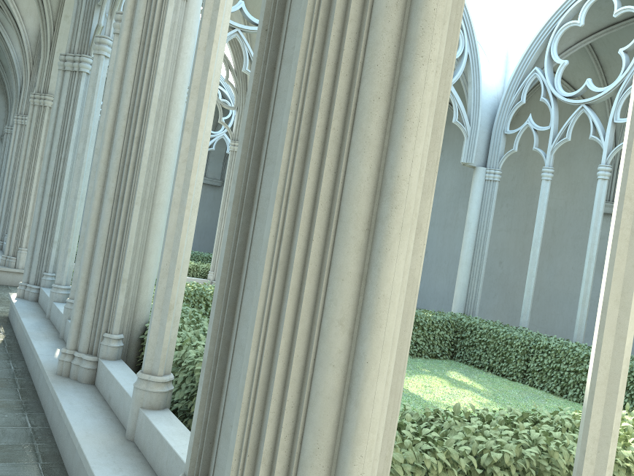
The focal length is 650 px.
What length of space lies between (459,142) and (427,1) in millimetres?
19752

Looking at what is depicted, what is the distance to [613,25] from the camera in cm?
1337

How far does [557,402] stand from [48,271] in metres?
7.85

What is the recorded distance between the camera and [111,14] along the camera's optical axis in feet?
27.7

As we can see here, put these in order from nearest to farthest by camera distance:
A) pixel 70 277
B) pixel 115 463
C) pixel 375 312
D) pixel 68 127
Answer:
1. pixel 375 312
2. pixel 115 463
3. pixel 70 277
4. pixel 68 127

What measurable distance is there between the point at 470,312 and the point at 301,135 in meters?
12.0

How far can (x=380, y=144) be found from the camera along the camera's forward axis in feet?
7.43

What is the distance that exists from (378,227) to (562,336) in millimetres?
15888

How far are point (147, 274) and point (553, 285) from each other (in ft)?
45.2

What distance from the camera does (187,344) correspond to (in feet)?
16.5

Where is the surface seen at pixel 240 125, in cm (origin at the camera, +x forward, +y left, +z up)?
(1603, 189, 277)

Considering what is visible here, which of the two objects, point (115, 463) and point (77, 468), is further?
point (77, 468)

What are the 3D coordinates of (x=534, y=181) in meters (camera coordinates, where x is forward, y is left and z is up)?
(18.28, -6.18, 1.61)

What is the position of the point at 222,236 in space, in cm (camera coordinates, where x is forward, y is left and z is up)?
(1597, 233, 3)

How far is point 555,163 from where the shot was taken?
58.1 feet

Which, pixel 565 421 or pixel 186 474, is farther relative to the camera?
pixel 565 421

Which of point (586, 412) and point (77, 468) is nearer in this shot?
point (586, 412)

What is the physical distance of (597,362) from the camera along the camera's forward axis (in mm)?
3249

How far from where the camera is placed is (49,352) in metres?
6.45

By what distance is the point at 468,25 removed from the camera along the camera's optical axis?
43.6 feet

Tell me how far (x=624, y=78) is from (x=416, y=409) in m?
7.37

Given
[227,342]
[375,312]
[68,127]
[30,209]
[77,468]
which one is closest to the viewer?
[375,312]

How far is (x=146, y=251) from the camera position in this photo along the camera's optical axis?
584cm
